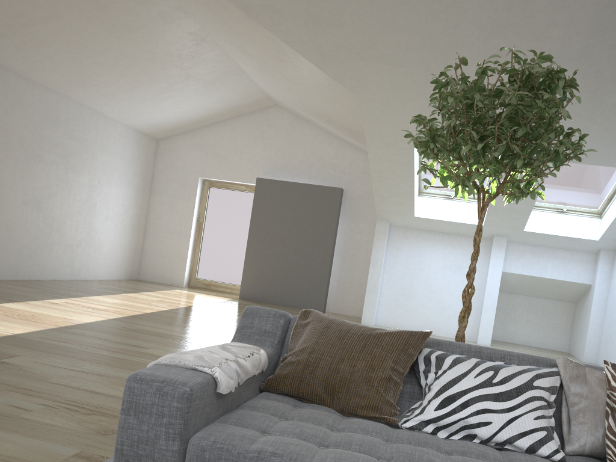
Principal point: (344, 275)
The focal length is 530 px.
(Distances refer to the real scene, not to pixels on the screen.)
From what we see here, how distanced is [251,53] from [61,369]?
4890mm

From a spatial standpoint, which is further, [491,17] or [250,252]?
[250,252]

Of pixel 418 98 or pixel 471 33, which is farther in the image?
pixel 418 98

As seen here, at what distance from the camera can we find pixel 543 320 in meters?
9.09

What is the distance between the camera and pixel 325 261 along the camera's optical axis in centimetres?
950

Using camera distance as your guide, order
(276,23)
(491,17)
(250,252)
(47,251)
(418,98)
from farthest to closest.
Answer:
(250,252)
(47,251)
(418,98)
(276,23)
(491,17)

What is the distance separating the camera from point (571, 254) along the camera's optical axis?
27.0 feet

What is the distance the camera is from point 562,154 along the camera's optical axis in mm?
2310

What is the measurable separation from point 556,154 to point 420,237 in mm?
6384

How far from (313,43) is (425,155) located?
3.48 m

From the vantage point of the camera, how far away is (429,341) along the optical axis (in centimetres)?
214

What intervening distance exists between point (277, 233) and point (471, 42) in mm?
5510

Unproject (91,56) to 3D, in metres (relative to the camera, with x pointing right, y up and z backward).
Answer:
(-3.36, 2.89, -7.06)

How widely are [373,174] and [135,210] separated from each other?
16.9ft

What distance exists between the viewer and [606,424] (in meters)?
1.71

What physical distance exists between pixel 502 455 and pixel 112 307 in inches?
225

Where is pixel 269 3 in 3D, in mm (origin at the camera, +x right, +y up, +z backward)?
(-701, 2533, -4982)

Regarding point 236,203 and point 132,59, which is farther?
point 236,203

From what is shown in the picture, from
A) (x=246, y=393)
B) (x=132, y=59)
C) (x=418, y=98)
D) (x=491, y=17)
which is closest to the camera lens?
(x=246, y=393)

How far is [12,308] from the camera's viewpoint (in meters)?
5.24

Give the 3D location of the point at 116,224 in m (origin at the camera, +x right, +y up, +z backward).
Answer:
(-4.12, 0.92, -9.62)

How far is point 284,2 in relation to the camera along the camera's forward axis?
16.2ft

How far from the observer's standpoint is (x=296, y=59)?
19.0 ft
